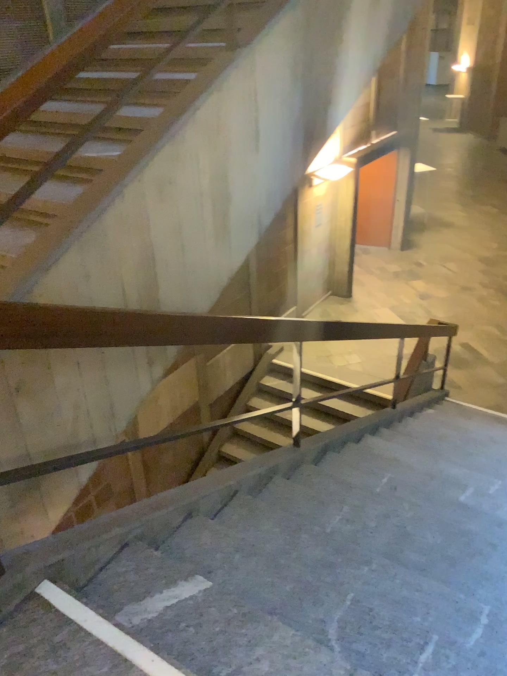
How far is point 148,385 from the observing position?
2219 millimetres

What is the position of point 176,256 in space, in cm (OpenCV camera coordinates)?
(-30, -29, 219)

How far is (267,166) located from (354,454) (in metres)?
2.00

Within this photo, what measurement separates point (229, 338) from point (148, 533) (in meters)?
0.79

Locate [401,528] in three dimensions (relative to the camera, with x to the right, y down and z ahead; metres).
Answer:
(0.71, 0.94, 2.68)

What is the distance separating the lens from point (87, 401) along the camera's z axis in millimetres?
1958

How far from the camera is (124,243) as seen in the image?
1.95 m

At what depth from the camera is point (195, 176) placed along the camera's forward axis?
2.17m

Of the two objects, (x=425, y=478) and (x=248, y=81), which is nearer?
(x=248, y=81)

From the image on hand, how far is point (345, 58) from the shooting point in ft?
10.0

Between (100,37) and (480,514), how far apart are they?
2.86 m

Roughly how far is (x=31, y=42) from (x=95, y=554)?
3.59m

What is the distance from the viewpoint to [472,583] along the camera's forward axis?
227 cm

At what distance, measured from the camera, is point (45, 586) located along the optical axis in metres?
1.59

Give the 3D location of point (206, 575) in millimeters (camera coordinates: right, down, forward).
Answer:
(-163, 861, 1968)

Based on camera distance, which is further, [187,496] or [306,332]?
[306,332]

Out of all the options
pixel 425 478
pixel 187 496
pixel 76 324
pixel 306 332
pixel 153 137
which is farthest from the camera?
pixel 425 478

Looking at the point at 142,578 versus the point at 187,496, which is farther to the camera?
the point at 187,496

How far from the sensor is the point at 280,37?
96.7 inches

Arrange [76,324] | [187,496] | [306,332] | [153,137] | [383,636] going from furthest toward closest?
[306,332]
[187,496]
[153,137]
[383,636]
[76,324]

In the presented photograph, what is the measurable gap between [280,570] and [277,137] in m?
1.87

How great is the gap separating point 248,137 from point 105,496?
1.58 meters

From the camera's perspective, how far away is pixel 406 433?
438 centimetres
